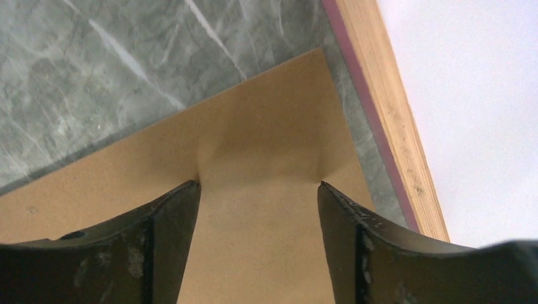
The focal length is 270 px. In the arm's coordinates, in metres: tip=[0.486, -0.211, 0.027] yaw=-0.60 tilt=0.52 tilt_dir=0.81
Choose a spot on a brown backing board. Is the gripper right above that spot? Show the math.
Brown backing board: at (258, 142)
Spot straight below the gripper: (256, 177)
Gap right in the picture ~ 0.001 m
Gap up in the picture ~ 0.021 m
Picture right, in the arm's axes = (cos(yaw), sin(yaw)) = (cos(-0.60), sin(-0.60)) = (0.825, -0.565)
Picture up, in the arm's axes = (-sin(yaw), cos(yaw)) = (0.565, 0.825)
Move = gap right * picture right + gap up * picture up = 0.001 * (0.825, -0.565) + 0.021 * (0.565, 0.825) = (0.013, 0.017) m
New position = tip + move = (0.486, -0.211) + (0.013, 0.017) = (0.499, -0.194) m
Length of the move = sqrt(0.013**2 + 0.017**2) = 0.021 m
Lined up (within 0.02 m)? 0.021 >= 0.02, so no
